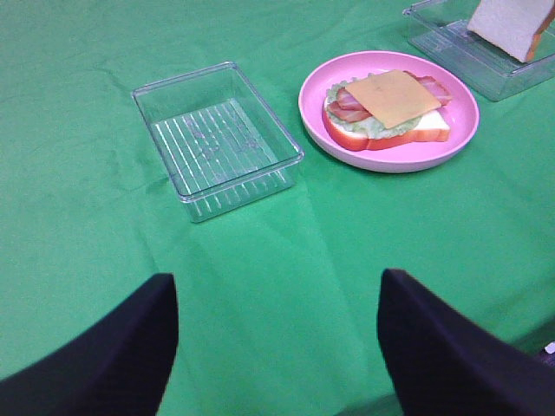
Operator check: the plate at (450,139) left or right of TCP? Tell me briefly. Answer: Right, I think.
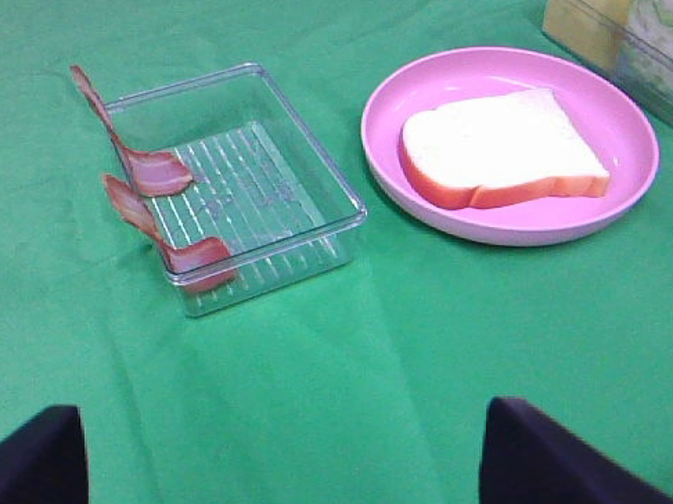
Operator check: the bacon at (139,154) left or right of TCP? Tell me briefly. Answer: Left, I think.
